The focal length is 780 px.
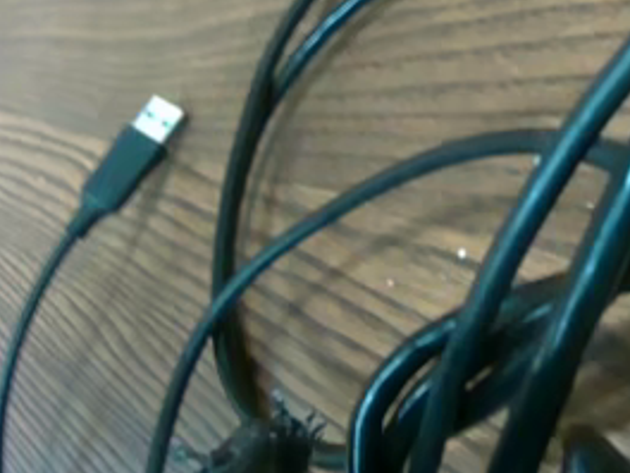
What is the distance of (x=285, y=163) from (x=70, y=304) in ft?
0.370

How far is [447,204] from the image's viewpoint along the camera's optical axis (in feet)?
0.520

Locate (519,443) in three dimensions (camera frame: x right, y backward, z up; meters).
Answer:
(0.024, -0.089, -0.024)

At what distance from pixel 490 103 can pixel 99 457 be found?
0.154 meters

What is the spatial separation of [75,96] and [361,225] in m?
0.202

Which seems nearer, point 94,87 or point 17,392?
point 17,392

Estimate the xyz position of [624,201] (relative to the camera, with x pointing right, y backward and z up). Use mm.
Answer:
(32, -77, 3)

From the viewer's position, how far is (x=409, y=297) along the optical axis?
16.0cm

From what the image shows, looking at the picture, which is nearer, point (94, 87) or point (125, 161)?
point (125, 161)

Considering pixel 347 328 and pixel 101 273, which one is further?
pixel 101 273

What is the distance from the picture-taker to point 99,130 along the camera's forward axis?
0.307 meters

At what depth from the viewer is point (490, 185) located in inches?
5.94

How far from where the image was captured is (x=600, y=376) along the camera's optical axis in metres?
0.123

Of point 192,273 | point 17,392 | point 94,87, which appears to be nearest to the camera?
point 192,273

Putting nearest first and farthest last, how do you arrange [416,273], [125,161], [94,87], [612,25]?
[612,25], [416,273], [125,161], [94,87]

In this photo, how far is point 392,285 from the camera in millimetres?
165

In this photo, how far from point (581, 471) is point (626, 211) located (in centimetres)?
2.8

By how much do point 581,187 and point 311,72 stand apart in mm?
96

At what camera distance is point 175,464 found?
207mm

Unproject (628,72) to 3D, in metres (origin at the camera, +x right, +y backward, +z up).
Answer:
(0.036, -0.084, 0.019)

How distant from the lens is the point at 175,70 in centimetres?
27.2

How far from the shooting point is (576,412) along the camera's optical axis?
125 millimetres

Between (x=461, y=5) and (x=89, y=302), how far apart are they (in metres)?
0.162
